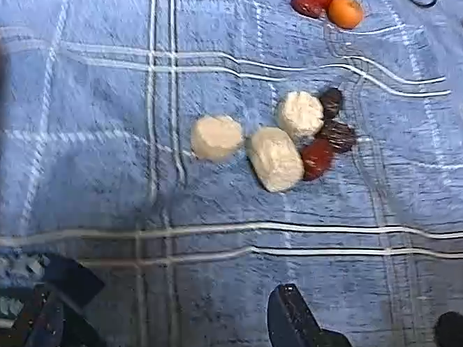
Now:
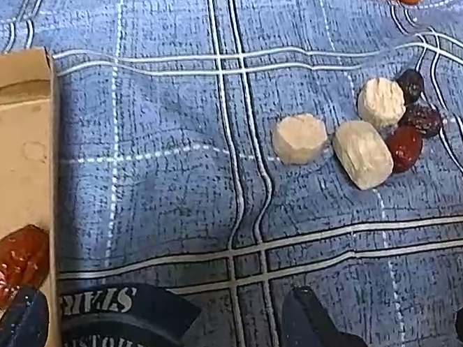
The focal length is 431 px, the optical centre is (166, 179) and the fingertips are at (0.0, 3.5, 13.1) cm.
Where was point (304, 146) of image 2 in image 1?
[219, 145]
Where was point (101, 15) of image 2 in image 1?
out of view
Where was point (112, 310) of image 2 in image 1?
[23, 276]
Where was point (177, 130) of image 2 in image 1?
[102, 116]
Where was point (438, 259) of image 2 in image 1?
[337, 264]
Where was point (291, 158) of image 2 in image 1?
[206, 155]
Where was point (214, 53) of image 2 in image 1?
[147, 49]
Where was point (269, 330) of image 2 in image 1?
[168, 311]
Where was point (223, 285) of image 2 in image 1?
[129, 264]
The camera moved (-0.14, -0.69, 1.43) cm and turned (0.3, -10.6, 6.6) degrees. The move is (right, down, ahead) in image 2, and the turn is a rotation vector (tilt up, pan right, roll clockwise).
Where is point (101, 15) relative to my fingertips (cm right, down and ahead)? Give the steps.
Same point in image 1: out of view, so can't triangulate
Depth by eye ≈ 31.0 cm
Right of the camera ≈ -4.9 cm
Down from the camera ≈ -12.6 cm
Offset = (right, down, depth) - fingertips = (-4.9, -12.6, 31.0) - (0.0, 3.5, 13.1) = (-4.9, -16.1, 17.9) cm
Between the fingers? no
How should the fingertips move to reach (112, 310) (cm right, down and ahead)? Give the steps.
Same point in image 1: (23, 276)
Lens distortion: too large to triangulate
Depth by eye ≈ 18.8 cm
Right of the camera ≈ -2.4 cm
Down from the camera ≈ 5.9 cm
Offset = (right, down, depth) - fingertips = (-2.4, 5.9, 18.8) - (0.0, 3.5, 13.1) = (-2.4, 2.4, 5.7) cm
Between the fingers? no
